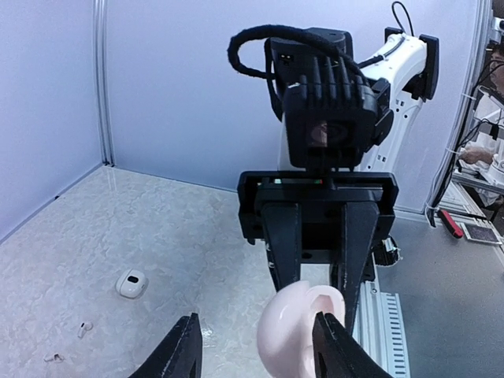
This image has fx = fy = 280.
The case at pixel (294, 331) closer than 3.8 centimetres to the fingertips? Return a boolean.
True
